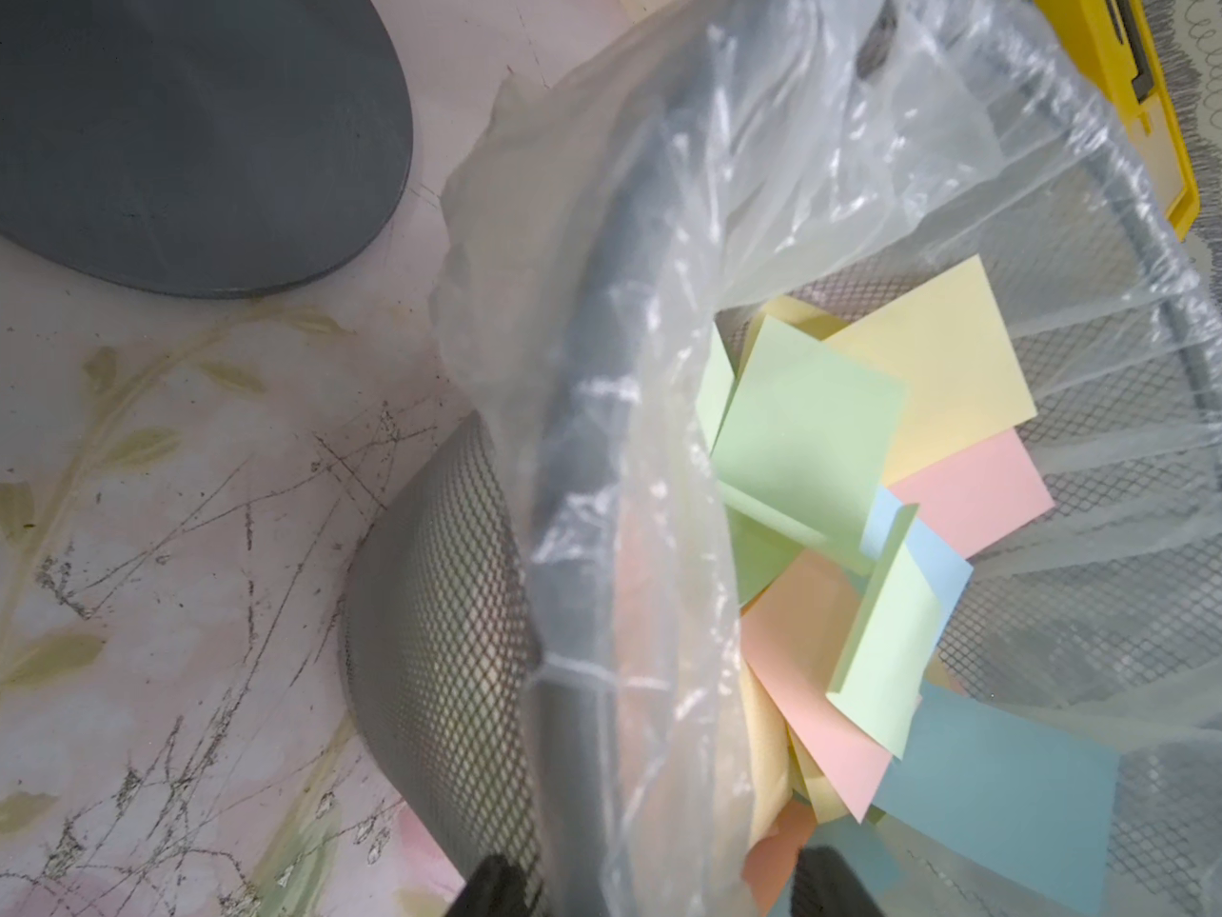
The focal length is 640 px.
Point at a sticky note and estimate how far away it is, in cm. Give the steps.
Location: (1004, 787)
Edge pixels: (908, 743), (1108, 837)
Apparent size = sqrt((1108 - 908)^2 + (837 - 743)^2) = 221 px
Physical size ≈ 6.5 cm
Depth = focal length * physical size / apparent size = 640 * 6.5 / 221 = 18.8 cm
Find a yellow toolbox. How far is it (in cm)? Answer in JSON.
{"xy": [1112, 12], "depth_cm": 46.9}
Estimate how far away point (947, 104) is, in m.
0.14
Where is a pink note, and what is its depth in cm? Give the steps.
Location: (978, 493)
Edge pixels: (951, 455), (996, 540)
Apparent size = sqrt((996 - 951)^2 + (540 - 455)^2) = 96 px
Physical size ≈ 3.4 cm
Depth = focal length * physical size / apparent size = 640 * 3.4 / 96 = 22.7 cm
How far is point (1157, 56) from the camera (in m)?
0.52
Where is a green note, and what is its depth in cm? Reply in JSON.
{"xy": [890, 647], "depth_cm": 17.7}
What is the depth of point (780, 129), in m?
0.11
